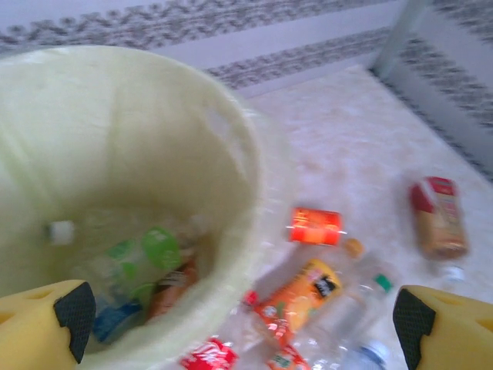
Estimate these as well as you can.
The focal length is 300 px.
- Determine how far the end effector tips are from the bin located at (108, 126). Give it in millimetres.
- My estimate: 306 mm.
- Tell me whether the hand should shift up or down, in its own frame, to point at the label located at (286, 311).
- Move the gripper down.
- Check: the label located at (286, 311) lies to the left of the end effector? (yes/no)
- no
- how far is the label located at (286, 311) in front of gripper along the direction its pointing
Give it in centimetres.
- The label located at (286, 311) is 21.5 cm ahead.
